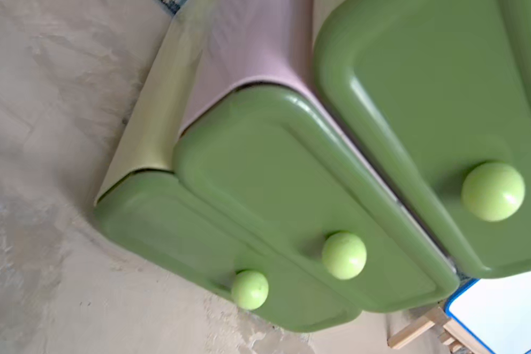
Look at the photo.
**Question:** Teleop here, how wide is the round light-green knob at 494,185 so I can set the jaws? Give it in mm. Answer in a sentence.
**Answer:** The true width of the round light-green knob at 494,185 is 24 mm.

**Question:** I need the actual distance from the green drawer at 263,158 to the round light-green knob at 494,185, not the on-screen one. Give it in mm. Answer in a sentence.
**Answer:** From the green drawer at 263,158 to the round light-green knob at 494,185 it is 96 mm.

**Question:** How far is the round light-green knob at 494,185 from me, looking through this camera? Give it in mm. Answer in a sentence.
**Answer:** The distance between the lens and the round light-green knob at 494,185 is 147 mm.

